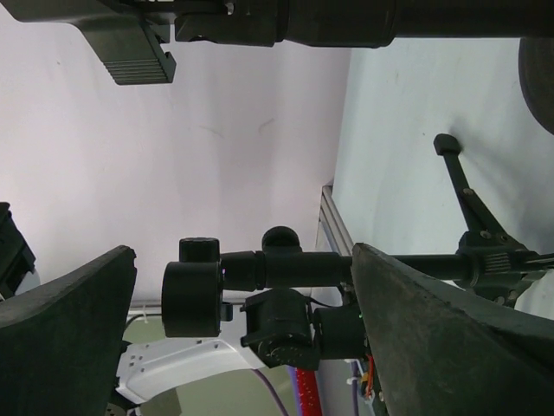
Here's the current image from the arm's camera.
Work out which of pixel (x=495, y=211) and pixel (x=105, y=289) is closer to the camera. Reply in plain English. That would be pixel (x=105, y=289).
How far from the camera would you say pixel (x=276, y=146) is? No need to be exact. Reply in plain English. The depth is 67 cm.
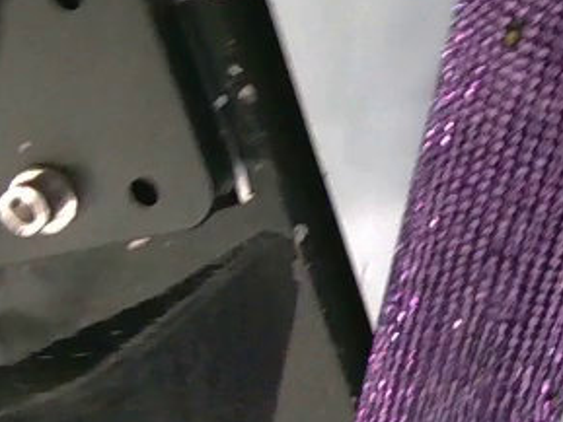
Work out which of pixel (x=560, y=407) and pixel (x=195, y=374) is closer to the camera. Reply in plain English. That would be pixel (x=195, y=374).
How far from the camera would you say pixel (x=511, y=2) is? No need to be exact. Reply in plain English. The depth is 11 cm.
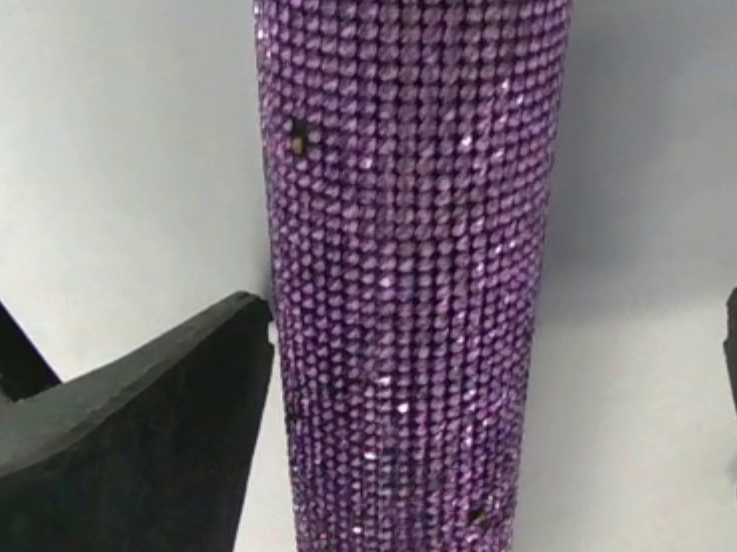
Work out which of pixel (x=279, y=163) and pixel (x=507, y=545) is closer to the camera. Reply in plain English. That would be pixel (x=279, y=163).
How far from the camera would you say pixel (x=131, y=111) is? No need to be exact. Reply in plain English. The depth is 14 cm.
